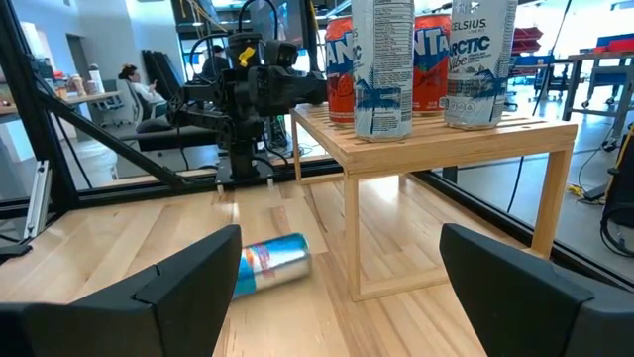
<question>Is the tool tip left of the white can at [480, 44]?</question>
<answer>Yes</answer>
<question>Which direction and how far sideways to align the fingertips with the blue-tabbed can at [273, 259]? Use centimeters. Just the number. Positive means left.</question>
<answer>5.6</answer>
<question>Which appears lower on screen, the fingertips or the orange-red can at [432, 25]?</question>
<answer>The fingertips</answer>
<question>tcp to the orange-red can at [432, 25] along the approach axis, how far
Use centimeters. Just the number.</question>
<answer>32.8</answer>
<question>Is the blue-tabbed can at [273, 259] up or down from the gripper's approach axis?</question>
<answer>down</answer>
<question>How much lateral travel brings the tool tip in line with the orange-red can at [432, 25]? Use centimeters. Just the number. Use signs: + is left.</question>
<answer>-13.1</answer>
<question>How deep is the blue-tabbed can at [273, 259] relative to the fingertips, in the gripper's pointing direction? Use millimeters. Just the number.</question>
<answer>211</answer>
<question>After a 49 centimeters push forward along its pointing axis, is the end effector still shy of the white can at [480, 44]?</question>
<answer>No</answer>
